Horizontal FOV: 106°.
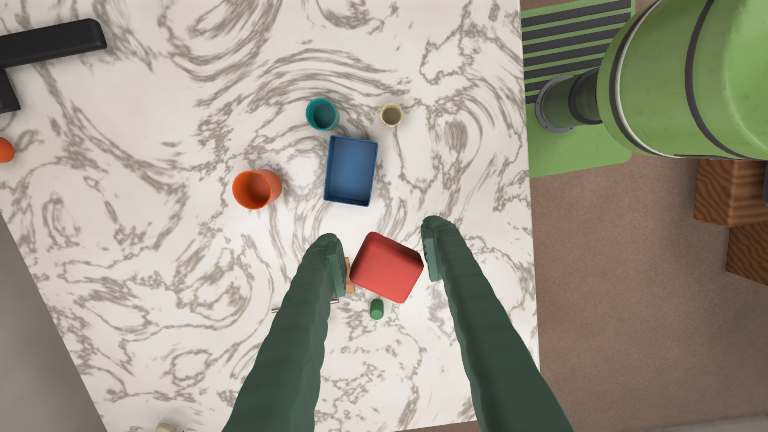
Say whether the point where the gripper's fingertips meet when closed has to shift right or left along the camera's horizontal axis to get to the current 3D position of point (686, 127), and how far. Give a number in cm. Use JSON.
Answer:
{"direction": "right", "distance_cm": 52.5}

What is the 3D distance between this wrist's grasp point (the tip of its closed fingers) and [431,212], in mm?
667

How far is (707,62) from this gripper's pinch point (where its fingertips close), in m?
0.58

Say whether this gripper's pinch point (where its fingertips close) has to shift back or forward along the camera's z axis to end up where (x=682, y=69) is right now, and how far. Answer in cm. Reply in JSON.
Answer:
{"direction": "forward", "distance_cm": 23.6}

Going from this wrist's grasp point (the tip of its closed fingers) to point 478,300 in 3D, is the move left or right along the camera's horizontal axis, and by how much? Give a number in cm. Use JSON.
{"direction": "right", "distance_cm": 3.8}

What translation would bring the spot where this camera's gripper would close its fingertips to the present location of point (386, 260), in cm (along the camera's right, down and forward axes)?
(0.2, 0.6, -1.4)

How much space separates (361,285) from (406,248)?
4.6cm

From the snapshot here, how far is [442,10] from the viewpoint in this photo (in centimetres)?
75.8

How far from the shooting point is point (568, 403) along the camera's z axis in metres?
1.99

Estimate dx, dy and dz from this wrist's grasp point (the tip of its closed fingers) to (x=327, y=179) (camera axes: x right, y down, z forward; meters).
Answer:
(-0.159, -0.131, 0.587)

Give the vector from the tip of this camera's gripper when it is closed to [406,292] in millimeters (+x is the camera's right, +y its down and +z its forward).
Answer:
(18, 31, -8)

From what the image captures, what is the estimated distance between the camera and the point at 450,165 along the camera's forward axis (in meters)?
0.85

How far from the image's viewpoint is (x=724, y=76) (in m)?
0.42

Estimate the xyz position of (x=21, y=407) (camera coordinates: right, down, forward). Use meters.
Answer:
(-1.484, 0.784, 1.190)

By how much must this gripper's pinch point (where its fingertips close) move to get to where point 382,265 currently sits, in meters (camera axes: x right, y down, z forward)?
(-0.001, 0.009, -0.014)

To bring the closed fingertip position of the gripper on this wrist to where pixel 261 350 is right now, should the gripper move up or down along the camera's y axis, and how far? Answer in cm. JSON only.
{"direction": "down", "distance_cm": 2.2}

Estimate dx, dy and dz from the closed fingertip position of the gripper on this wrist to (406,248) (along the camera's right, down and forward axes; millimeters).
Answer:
(19, -1, 3)

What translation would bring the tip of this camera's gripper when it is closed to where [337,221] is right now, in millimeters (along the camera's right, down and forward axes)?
(-142, -11, 657)

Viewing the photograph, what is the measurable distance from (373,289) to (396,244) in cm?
3.9

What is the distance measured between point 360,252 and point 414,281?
0.154ft
